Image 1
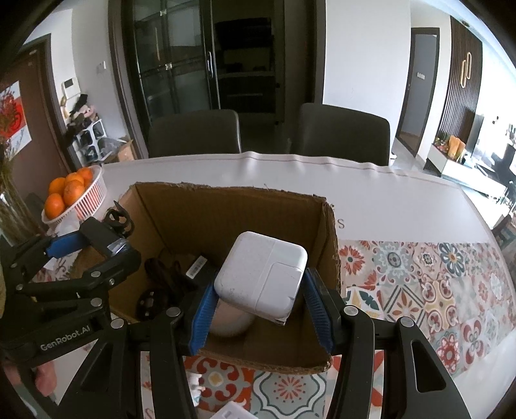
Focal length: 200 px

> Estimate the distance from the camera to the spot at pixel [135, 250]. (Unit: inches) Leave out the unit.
5.0
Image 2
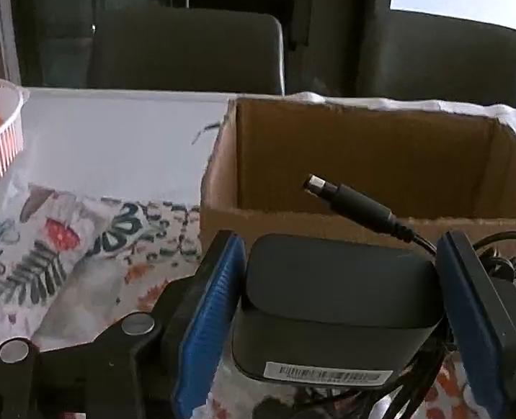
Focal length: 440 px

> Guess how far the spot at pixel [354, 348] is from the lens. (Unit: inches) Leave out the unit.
4.0
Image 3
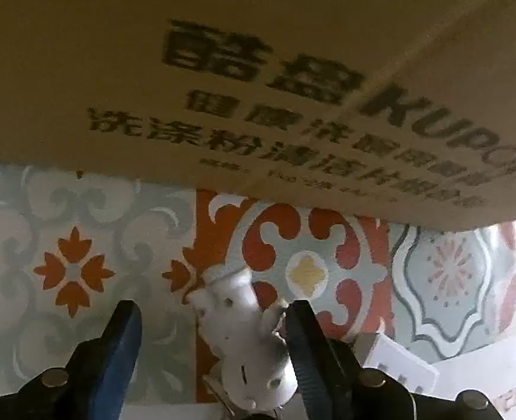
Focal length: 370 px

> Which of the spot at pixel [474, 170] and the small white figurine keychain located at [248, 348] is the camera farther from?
small white figurine keychain located at [248, 348]
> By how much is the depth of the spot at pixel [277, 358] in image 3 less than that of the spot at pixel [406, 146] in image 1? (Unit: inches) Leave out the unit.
89.9
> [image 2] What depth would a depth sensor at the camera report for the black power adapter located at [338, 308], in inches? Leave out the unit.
3.8
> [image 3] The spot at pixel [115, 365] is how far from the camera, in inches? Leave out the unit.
3.2
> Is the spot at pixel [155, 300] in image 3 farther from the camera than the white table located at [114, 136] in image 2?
No
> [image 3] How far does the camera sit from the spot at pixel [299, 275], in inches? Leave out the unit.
5.8
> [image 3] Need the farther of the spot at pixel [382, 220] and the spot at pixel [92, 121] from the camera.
spot at pixel [382, 220]
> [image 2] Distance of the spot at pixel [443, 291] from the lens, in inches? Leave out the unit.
3.9
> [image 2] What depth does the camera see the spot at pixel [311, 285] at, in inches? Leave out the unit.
4.0
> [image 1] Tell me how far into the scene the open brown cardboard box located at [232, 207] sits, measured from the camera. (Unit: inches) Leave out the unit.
7.9
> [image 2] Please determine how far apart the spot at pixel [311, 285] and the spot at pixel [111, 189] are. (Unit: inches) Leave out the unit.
17.4
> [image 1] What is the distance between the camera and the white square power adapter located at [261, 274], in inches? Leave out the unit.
3.9
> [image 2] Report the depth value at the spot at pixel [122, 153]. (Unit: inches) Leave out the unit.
22.1
